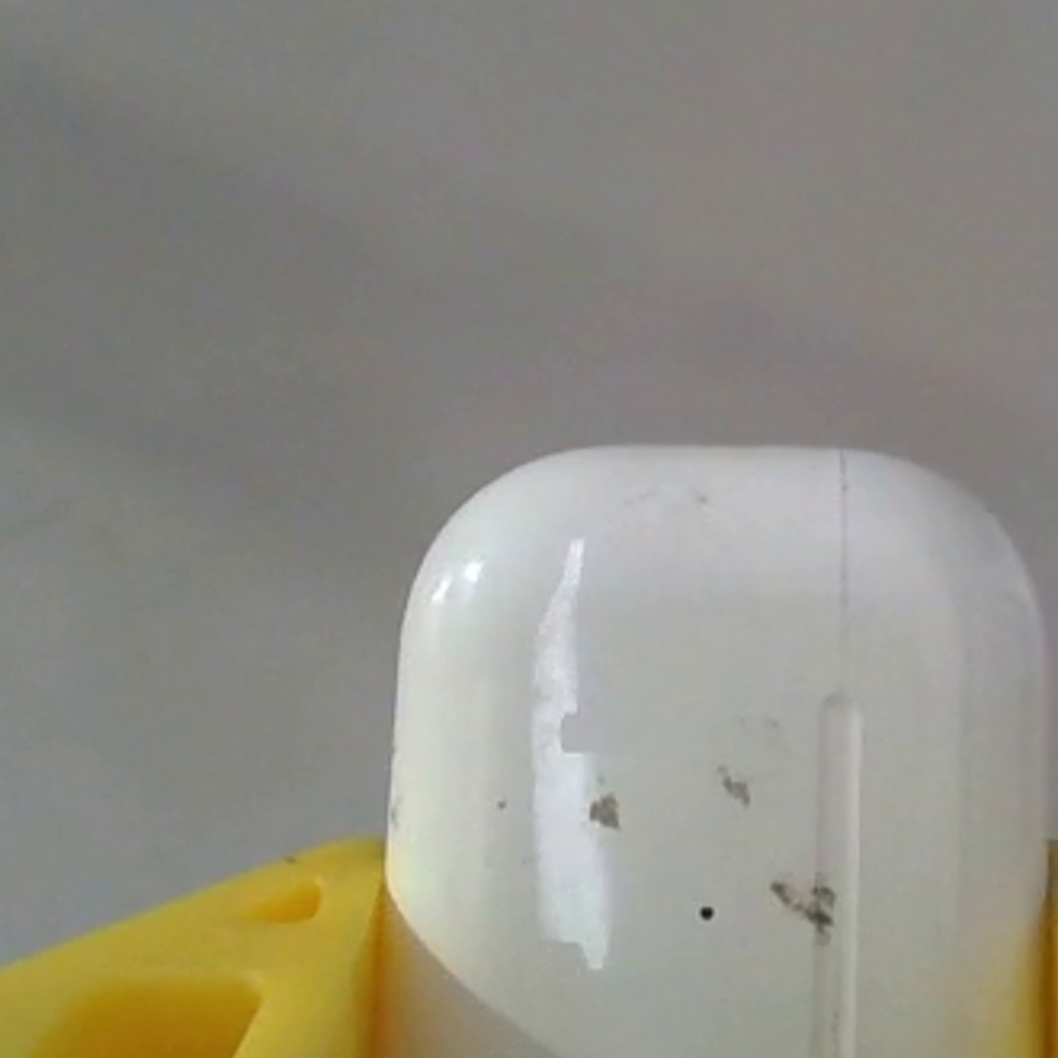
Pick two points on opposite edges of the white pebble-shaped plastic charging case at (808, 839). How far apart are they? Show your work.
True size ≈ 4.2 cm
Endpoints: (389, 839), (1043, 839)
Apparent size = 1043 - 389 = 654 px
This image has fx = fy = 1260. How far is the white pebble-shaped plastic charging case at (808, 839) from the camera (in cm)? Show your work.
Distance from the camera = focal length * true size / apparent size = 1260 * 4.2 / 654 = 8.1 cm
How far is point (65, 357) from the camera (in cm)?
25.3
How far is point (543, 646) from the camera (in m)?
0.081
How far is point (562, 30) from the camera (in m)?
0.332
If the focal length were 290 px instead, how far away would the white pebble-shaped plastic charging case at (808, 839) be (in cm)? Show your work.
Distance from the camera = focal length * true size / apparent size = 290 * 4.2 / 654 = 1.9 cm
